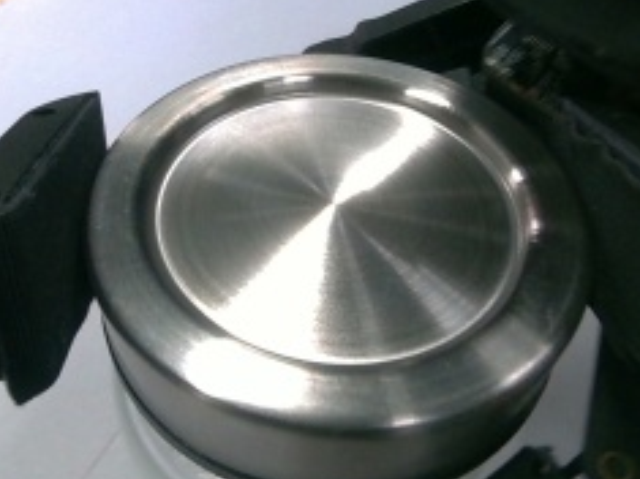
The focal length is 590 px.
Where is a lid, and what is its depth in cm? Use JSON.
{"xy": [339, 227], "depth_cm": 8.5}
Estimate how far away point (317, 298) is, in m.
0.078
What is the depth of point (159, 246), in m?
0.084
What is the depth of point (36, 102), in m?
0.373
